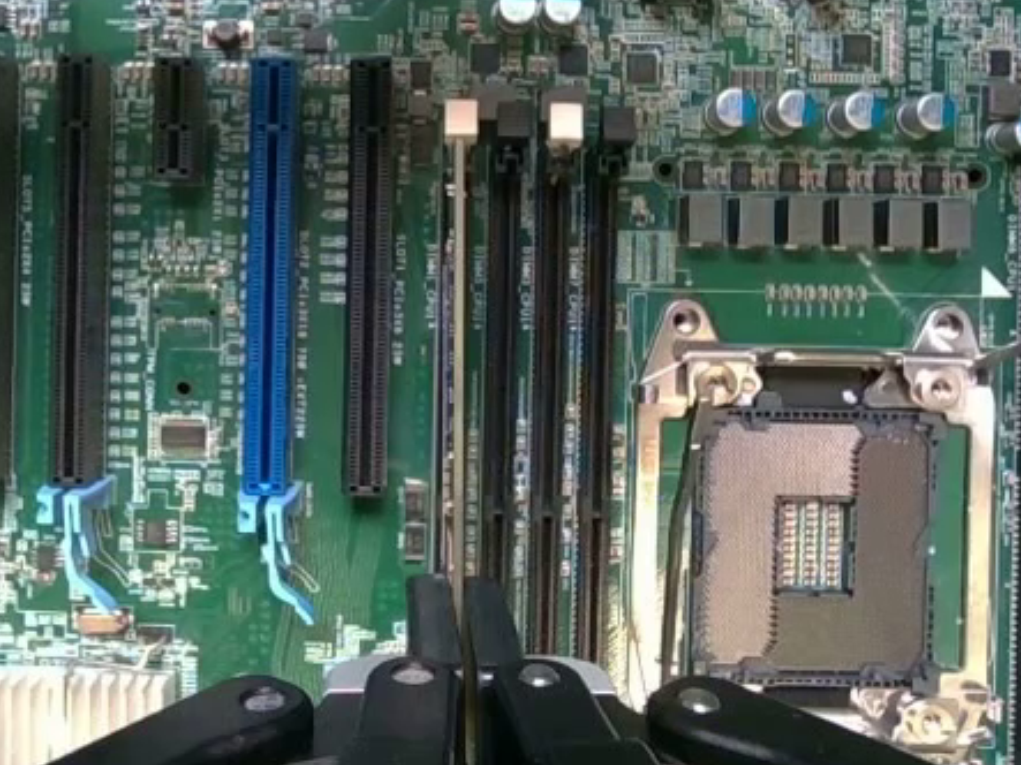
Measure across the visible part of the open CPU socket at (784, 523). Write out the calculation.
Actual span ≈ 7.7 cm
Opposite edges: (633, 521), (993, 528)
Span in the image = sqrt((993 - 633)^2 + (528 - 521)^2) = 360 px
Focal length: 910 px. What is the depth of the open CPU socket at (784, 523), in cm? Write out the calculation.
Distance = focal length * actual span / span in the image = 910 * 7.7 / 360 = 19.5 cm
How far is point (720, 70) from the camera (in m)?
0.19
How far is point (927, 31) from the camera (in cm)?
19.3
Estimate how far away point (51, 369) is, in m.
0.20
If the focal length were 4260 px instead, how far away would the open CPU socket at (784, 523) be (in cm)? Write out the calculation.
Distance = focal length * actual span / span in the image = 4260 * 7.7 / 360 = 91.1 cm
